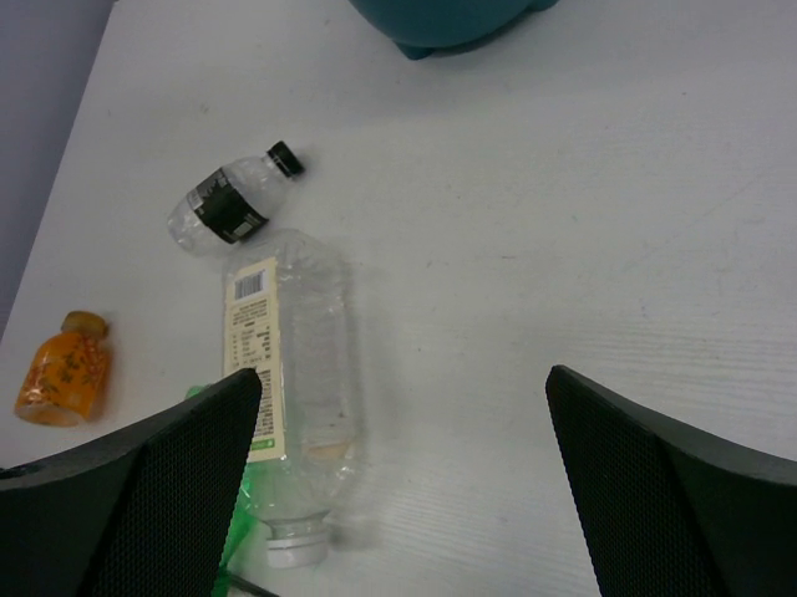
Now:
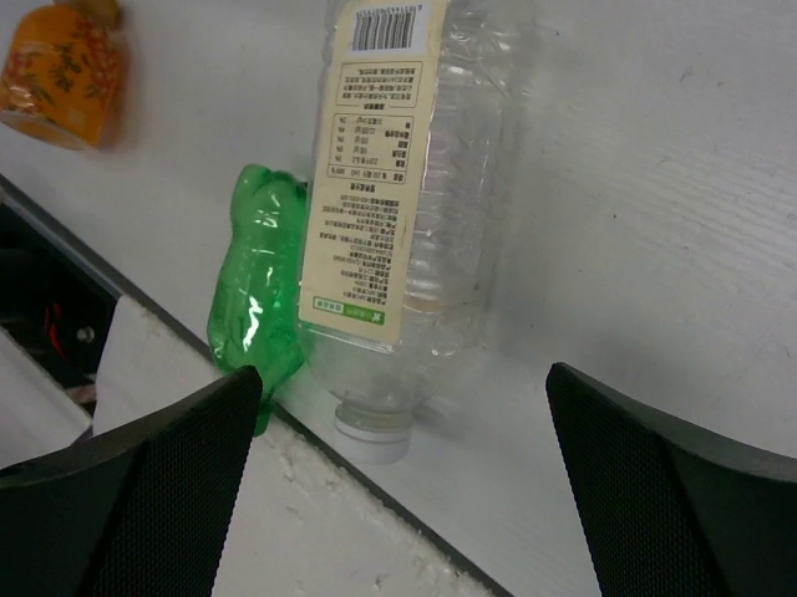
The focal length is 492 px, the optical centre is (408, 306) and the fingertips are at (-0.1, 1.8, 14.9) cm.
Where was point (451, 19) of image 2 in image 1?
[279, 270]
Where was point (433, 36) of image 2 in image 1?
[272, 281]
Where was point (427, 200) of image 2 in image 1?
[286, 364]
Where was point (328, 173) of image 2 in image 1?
[231, 367]
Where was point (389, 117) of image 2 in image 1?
[257, 327]
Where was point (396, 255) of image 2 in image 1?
[274, 401]
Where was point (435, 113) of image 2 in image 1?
[280, 317]
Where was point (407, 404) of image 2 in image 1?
[317, 511]
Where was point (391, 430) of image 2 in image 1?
[308, 534]
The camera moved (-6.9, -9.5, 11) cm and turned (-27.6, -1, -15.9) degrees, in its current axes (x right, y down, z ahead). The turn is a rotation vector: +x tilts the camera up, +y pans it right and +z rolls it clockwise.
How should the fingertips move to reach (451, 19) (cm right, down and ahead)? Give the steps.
In image 1: (279, 270)
Lens distortion: small
Corrected for the turn = (279, 270) rotated by (27.6, 1, 15.9) degrees = (319, -38)
Parallax in x = 319 - 451 = -132 px
Pixels from centre = 319 - 408 = -89 px
Depth = (focal length * move right - pixels from centre * move ahead) / parallax = (492 * (-6.9) - (-89) * 11) / (-132) = (-3394.8 - (-979)) / (-132) = -2415.8 / (-132) = 18.3 cm
Right of the camera = (x - centre x) * depth / focal length = (451 - 408) * 18.3 / 492 = 1.6 cm
Down from the camera = (y - centre y) * depth / focal length = (19 - 306) * 18.3 / 492 = -10.7 cm
Offset = (right, down, depth) - fingertips = (1.6, -10.7, 18.3) - (-0.1, 1.8, 14.9) = (1.7, -12.5, 3.4) cm
Is that point where the fingertips would close? no
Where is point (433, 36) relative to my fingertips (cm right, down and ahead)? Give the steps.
In image 1: (272, 281)
Lens distortion: small
Corrected for the turn = (272, 281) rotated by (27.6, 1, 15.9) degrees = (309, -25)
Parallax in x = 309 - 433 = -124 px
Pixels from centre = 309 - 408 = -99 px
Depth = (focal length * move right - pixels from centre * move ahead) / parallax = (492 * (-6.9) - (-99) * 11) / (-124) = (-3394.8 - (-1089)) / (-124) = -2305.8 / (-124) = 18.6 cm
Right of the camera: about 1.0 cm
Down from the camera: about -10.4 cm
Offset = (right, down, depth) - fingertips = (1.0, -10.4, 18.6) - (-0.1, 1.8, 14.9) = (1.1, -12.2, 3.7) cm
Is that point where the fingertips would close? no
